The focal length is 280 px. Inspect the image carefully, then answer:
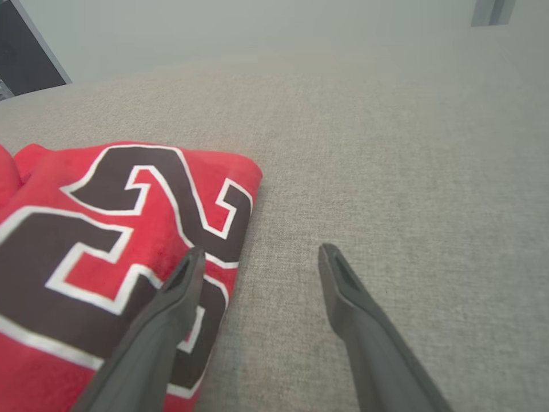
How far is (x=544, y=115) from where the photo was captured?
0.164m

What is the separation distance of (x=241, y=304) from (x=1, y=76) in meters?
1.597

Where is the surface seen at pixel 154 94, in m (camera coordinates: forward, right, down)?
(0.283, -0.121, -0.111)

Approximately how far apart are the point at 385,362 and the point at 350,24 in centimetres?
64.7

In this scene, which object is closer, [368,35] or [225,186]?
[225,186]

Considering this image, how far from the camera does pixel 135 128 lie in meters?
0.235

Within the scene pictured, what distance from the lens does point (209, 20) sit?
60.7 cm

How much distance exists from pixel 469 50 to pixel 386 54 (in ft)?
0.200

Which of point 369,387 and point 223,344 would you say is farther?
point 223,344

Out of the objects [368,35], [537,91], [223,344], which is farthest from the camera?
[368,35]

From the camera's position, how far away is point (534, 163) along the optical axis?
0.462 ft

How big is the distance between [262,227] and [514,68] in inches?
8.27

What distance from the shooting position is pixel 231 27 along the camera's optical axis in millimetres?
608

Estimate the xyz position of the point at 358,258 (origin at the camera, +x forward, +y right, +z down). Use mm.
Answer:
(121, 36, 22)

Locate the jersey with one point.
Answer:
(35, 258)

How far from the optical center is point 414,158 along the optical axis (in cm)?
15.5

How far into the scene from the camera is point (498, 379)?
8.8 centimetres

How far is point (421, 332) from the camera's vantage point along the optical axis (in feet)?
0.327
